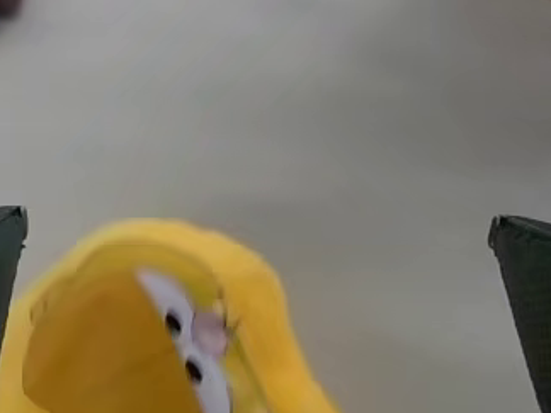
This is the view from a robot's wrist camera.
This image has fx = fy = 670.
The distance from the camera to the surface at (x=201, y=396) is 123 mm.
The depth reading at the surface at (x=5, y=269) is 92 mm.
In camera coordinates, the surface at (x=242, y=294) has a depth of 138 mm.
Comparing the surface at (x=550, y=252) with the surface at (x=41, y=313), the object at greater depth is the surface at (x=41, y=313).
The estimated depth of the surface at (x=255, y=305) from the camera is 140 mm.
